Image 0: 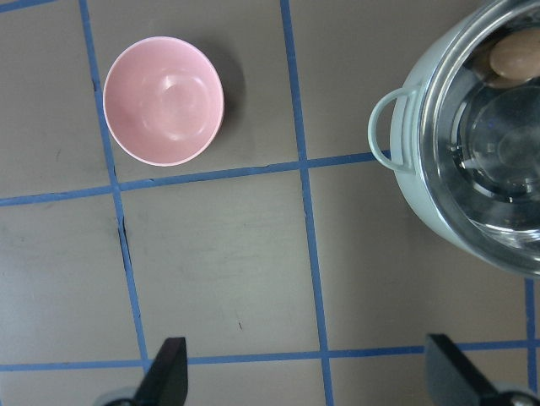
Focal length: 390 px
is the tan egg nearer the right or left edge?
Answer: right
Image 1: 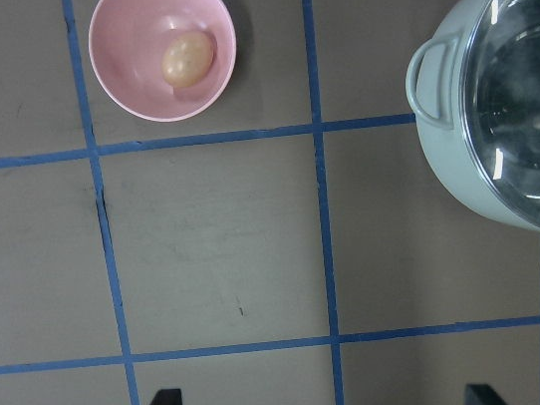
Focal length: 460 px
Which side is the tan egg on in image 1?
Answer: left
